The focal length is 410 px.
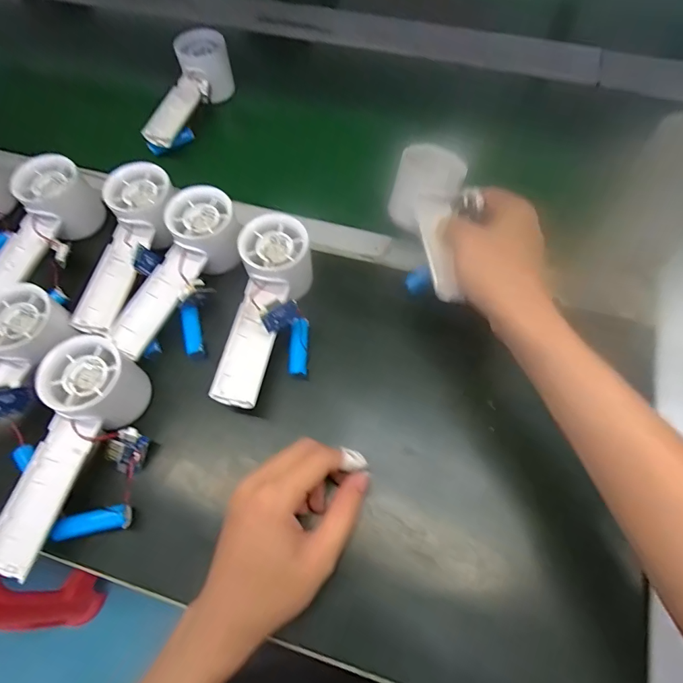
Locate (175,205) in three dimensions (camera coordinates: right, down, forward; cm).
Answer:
(-14.4, -11.8, 35.8)

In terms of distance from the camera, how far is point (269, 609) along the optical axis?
0.761ft

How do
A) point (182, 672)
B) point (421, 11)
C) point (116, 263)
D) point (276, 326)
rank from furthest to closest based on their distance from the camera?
point (421, 11)
point (116, 263)
point (276, 326)
point (182, 672)

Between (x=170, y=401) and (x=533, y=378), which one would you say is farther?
(x=170, y=401)

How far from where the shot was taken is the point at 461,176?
354 mm

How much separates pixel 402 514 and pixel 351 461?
0.06 m

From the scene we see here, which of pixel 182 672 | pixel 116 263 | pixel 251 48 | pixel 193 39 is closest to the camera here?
pixel 182 672

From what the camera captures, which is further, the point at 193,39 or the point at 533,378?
the point at 193,39

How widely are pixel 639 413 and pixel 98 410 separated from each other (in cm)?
33.9

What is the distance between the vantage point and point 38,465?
0.29 m

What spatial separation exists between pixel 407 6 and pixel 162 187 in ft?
2.37

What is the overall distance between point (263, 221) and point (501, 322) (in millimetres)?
212

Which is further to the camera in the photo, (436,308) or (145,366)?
(436,308)

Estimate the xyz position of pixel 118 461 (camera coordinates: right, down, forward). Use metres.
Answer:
(-0.164, 0.089, 0.305)

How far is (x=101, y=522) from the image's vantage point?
11.47 inches

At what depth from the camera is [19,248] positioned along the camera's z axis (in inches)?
14.99

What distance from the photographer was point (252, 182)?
654mm

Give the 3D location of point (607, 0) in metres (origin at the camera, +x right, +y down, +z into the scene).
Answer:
(0.513, -0.657, 0.796)

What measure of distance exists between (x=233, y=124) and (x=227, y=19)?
177 millimetres

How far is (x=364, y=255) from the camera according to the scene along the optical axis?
1.297 ft

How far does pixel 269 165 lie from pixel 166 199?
329 millimetres

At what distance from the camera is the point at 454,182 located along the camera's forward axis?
353 millimetres

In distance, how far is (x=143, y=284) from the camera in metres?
0.35
